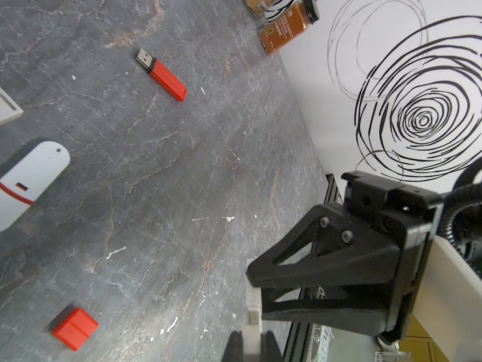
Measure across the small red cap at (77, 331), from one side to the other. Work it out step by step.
Actual size ≈ 1.7 cm
Opposite edges: (65, 319), (86, 339)
Size in the image = √((86 − 65)² + (339 − 319)²) = 29 px
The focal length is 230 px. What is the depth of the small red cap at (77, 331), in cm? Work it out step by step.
Distance = focal length × actual size ÷ size in the image = 230 × 1.7 ÷ 29 = 13.5 cm
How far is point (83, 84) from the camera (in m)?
0.175
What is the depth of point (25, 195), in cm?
13.0
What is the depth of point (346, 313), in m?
0.134
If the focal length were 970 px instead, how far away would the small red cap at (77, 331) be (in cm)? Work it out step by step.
Distance = focal length × actual size ÷ size in the image = 970 × 1.7 ÷ 29 = 56.9 cm
